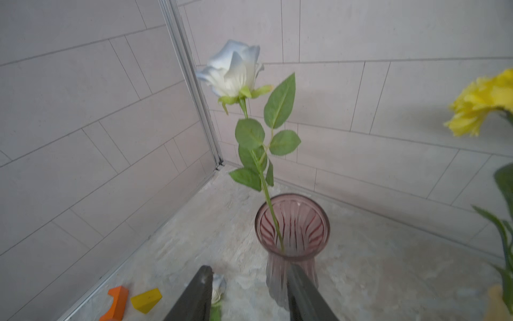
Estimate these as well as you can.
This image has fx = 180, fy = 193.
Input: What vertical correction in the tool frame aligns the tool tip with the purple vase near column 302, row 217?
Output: 9.9 centimeters down
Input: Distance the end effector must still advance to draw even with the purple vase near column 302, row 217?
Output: ~14.9 centimeters
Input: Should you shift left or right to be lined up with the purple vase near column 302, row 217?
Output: Right
